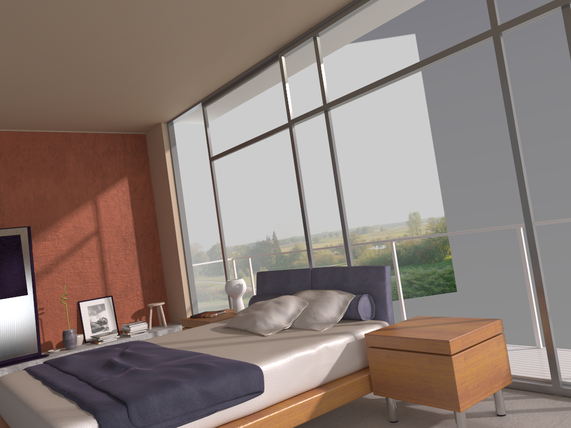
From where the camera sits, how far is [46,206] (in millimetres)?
6539

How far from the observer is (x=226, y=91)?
19.5 ft

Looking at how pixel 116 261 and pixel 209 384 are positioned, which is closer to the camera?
pixel 209 384

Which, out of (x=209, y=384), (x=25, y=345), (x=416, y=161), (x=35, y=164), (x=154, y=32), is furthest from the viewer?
(x=416, y=161)

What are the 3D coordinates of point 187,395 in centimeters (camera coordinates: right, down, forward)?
(-48, 90, 244)

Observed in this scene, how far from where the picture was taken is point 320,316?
3.59 meters

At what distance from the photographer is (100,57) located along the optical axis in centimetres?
459

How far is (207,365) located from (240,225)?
21.3 meters

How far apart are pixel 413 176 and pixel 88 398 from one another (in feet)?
74.5

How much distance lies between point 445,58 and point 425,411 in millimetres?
2462

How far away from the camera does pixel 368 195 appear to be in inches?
940

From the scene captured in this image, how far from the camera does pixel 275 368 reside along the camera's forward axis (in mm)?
2826

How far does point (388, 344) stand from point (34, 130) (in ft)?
18.6

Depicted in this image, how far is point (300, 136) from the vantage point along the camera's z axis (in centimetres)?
2410

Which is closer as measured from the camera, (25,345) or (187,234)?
(25,345)

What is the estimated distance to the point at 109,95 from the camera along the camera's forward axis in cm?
566

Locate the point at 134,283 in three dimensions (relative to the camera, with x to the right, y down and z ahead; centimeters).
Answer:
(-217, 100, 713)

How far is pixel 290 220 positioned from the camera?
23.9 m

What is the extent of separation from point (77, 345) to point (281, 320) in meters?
3.82

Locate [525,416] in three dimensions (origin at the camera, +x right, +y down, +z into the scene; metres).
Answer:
(1.41, 1.19, 2.91)

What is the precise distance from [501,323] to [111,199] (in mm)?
5643

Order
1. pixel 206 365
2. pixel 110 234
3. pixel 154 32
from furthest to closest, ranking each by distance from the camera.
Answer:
pixel 110 234 → pixel 154 32 → pixel 206 365
